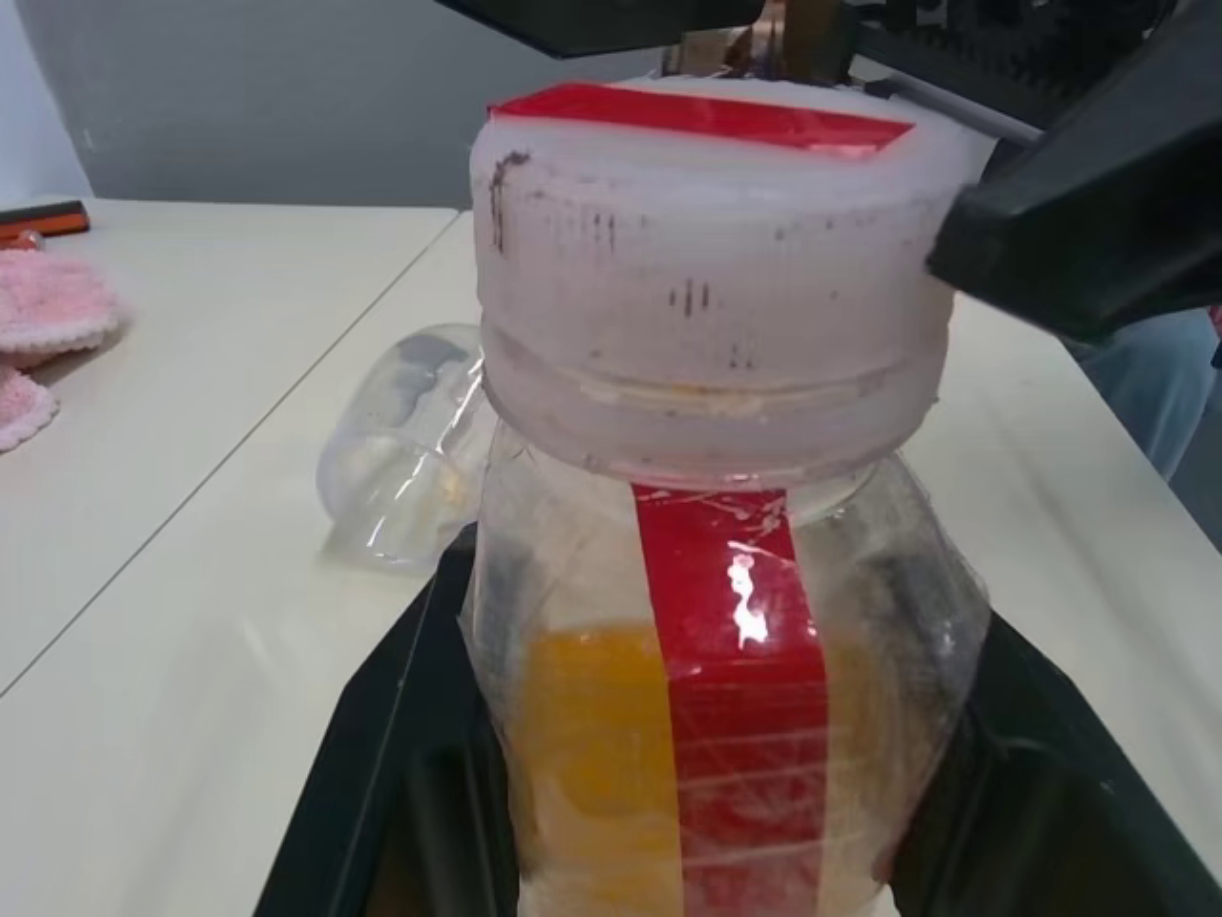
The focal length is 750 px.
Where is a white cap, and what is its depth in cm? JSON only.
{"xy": [715, 314], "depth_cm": 5.3}
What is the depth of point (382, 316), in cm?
43.6
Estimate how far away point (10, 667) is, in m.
0.230
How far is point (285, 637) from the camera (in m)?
0.237
